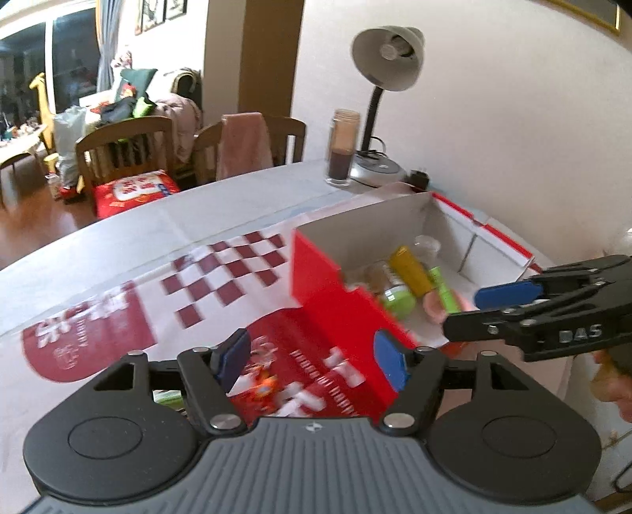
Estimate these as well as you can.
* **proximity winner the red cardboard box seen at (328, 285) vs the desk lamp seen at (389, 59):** the red cardboard box
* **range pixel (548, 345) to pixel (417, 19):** 95.1 cm
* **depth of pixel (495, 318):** 14.3 cm
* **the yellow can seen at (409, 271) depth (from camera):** 39.2 cm
